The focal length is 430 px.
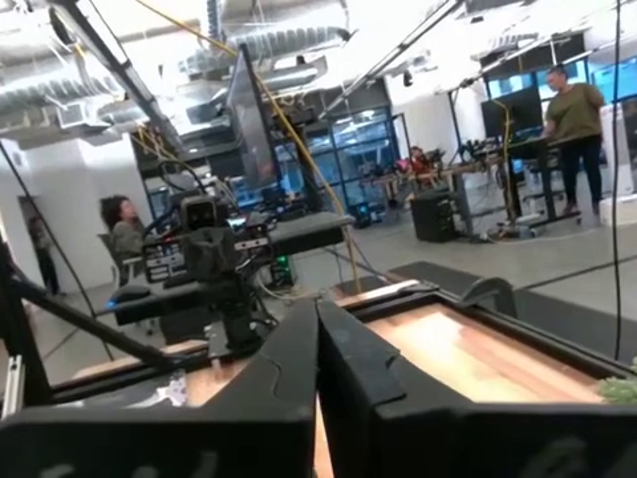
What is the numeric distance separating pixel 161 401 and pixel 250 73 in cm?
86.3

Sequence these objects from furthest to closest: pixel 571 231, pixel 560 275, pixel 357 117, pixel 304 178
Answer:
pixel 357 117 → pixel 571 231 → pixel 560 275 → pixel 304 178

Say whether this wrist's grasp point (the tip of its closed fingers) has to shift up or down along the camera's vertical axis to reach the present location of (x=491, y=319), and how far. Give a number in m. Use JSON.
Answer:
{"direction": "down", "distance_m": 0.099}

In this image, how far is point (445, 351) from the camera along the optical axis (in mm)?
614

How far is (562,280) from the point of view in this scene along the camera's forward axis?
3.086 metres

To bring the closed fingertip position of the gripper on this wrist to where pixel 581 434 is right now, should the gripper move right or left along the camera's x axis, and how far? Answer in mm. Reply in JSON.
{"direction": "right", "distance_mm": 22}

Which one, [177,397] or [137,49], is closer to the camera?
[177,397]

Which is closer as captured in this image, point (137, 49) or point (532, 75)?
point (137, 49)

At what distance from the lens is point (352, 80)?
5.596m

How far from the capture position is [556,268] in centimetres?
334.5

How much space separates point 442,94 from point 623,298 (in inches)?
143.20

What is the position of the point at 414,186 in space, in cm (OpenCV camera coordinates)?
(120.0, -66.3, 559.6)

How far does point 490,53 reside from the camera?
5.468 metres

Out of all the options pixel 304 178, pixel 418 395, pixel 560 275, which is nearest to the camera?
pixel 418 395

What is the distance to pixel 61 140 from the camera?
4.912m

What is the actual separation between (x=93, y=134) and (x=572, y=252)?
5172 mm

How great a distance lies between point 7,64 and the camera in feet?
12.768

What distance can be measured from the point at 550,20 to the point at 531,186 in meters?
2.212

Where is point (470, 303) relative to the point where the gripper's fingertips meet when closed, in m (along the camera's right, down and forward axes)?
(0.244, 0.085, 0.611)

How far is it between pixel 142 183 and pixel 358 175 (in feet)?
9.145

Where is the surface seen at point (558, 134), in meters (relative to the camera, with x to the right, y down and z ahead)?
(2.210, -0.968, 4.210)

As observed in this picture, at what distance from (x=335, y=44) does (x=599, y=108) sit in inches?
108.14

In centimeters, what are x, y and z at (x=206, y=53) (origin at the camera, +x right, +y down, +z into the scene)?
(-124.2, -204.2, 463.9)

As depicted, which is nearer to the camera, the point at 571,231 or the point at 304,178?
the point at 304,178

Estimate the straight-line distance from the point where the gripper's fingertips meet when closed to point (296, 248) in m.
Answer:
1.094

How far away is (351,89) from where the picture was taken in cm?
557.4

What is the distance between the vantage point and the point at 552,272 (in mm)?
3292
